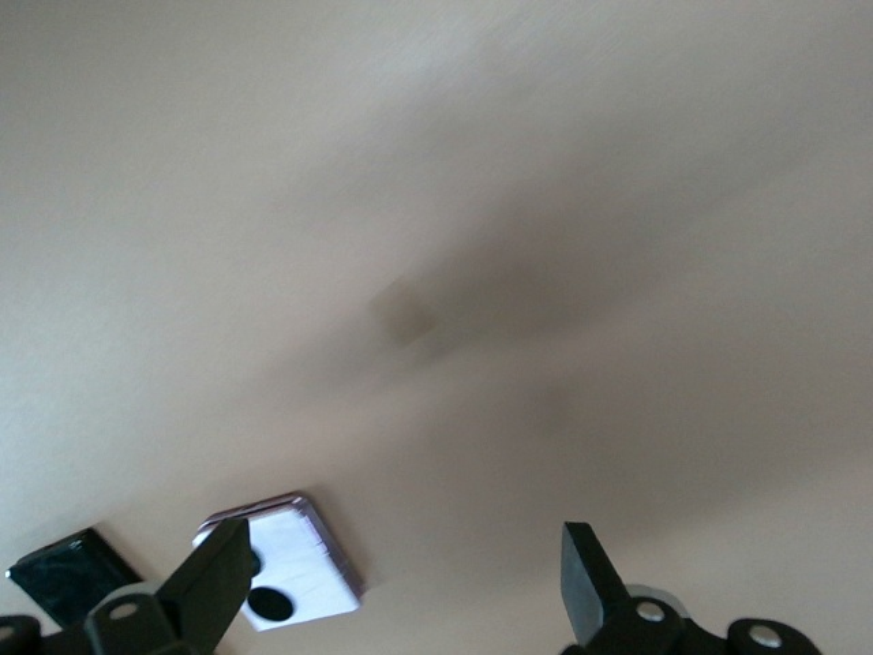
Prompt: From which side should air be blown at the lilac-white phone located at [289, 560] to move it toward the photo's middle, left or right?
Response: left

Prompt: To drag the black phone located at [68, 575] toward the centre of the photo, which way should it be pulled, right or left?
Response: right

Prompt: A curtain drawn across the picture starting from the right side would cover which first, the black phone located at [68, 575] or the lilac-white phone located at [289, 560]?
Response: the lilac-white phone

